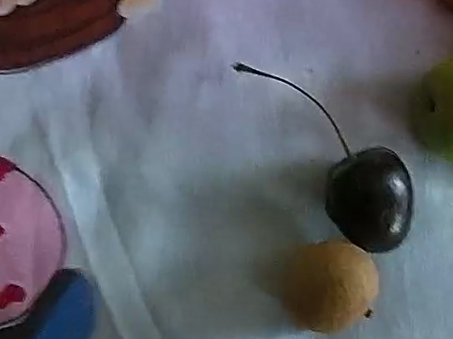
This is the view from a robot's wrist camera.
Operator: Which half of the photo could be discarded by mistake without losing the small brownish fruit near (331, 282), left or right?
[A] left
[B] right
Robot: [A] left
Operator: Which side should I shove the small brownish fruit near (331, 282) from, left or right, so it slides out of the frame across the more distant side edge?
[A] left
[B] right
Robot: [B] right
